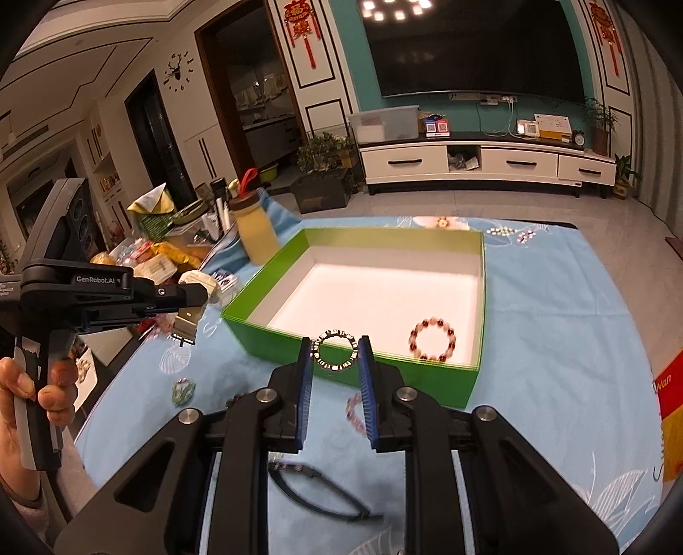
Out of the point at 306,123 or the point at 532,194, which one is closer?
the point at 532,194

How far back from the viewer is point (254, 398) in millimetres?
76

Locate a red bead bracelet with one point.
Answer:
(432, 340)

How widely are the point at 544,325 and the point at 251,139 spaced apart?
3.270 metres

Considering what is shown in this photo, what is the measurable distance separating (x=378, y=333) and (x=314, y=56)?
218.5 centimetres

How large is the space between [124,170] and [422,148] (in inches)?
148.39

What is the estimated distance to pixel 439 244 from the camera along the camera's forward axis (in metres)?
0.333

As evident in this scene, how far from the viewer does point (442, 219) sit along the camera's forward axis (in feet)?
1.566

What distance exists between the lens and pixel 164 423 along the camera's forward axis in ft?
0.813

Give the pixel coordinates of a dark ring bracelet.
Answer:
[335, 348]

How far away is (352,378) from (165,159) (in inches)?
161.38

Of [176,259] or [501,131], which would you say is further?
[501,131]

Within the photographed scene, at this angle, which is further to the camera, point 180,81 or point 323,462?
point 180,81

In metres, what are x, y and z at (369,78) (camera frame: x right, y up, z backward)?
(0.243, 1.509, -1.555)

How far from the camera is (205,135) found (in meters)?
2.281

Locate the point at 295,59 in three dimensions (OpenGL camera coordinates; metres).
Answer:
(-0.338, 1.765, -1.562)

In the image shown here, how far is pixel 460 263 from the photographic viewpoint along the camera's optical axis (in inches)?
13.17

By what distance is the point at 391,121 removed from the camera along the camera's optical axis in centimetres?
150.4

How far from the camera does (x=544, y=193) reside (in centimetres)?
139.0
